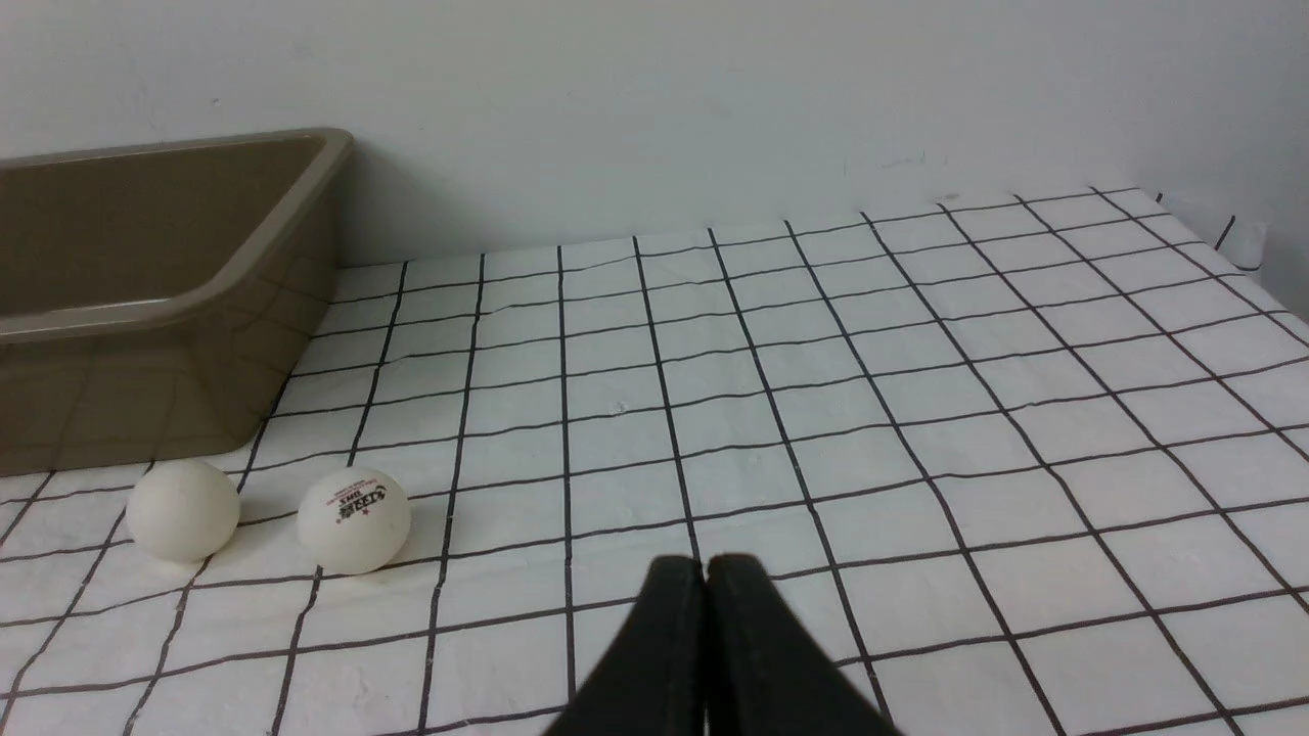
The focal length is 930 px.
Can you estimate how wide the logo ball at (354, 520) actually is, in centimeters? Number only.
4.1
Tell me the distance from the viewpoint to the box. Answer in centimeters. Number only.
39.7
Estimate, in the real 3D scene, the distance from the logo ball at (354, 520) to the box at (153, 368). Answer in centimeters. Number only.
12.8
